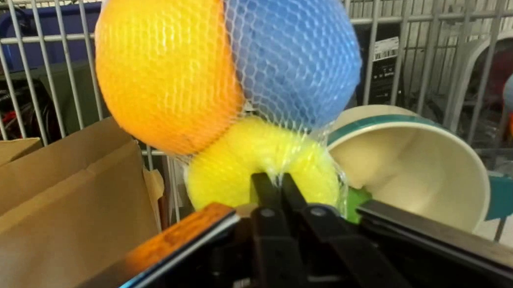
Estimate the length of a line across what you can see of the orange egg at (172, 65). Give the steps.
Real size ≈ 6.2 cm
Opposite edges: (99, 82), (231, 52)
Size in the image = √((231 - 99)² + (82 - 52)²) = 135 px
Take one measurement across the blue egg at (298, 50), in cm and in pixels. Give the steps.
Real size ≈ 5.3 cm
Opposite edges: (235, 65), (356, 38)
Size in the image = √((356 - 235)² + (65 - 38)²) = 124 px
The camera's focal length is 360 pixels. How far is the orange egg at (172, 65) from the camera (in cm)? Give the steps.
Depth = focal length · real size / size in the image = 360 · 6.2 / 135 = 16.5 cm
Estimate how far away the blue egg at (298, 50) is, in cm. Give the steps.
Depth = focal length · real size / size in the image = 360 · 5.3 / 124 = 15.4 cm
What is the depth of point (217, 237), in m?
0.113
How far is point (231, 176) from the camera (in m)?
0.169
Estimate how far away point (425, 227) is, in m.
0.114
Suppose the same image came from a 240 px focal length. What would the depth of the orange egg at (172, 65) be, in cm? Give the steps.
Depth = focal length · real size / size in the image = 240 · 6.2 / 135 = 11.0 cm
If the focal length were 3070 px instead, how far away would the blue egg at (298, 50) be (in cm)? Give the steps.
Depth = focal length · real size / size in the image = 3070 · 5.3 / 124 = 131.2 cm
